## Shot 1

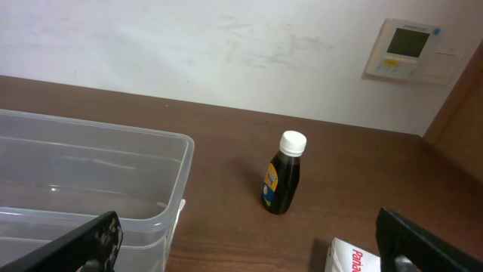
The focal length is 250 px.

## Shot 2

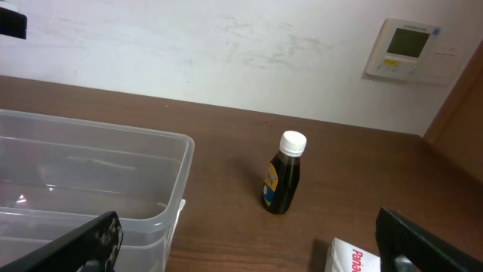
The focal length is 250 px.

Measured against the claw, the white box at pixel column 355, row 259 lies right.
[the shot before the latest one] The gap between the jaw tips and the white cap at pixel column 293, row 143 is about 20.9 centimetres.
